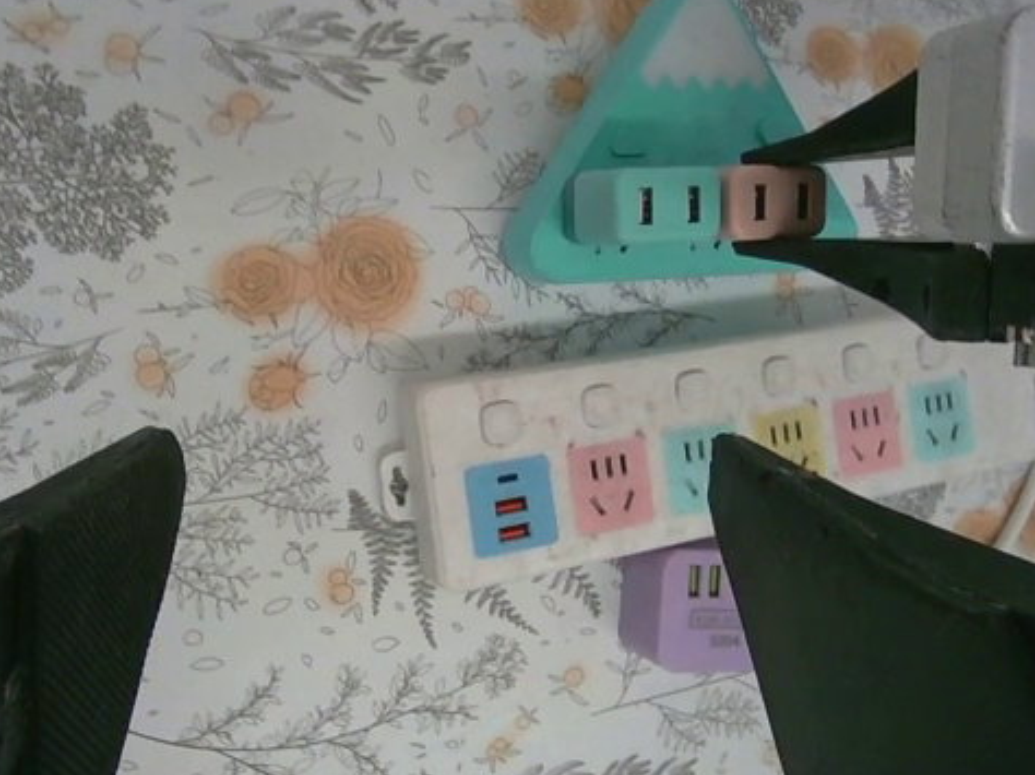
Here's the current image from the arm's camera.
(1) Would the teal triangular socket be right of centre in a horizontally flipped copy of this image?
Solution: no
(2) If the camera swivels sideways, in which direction, left or right, does the teal triangular socket get centred before it is lost?
Solution: right
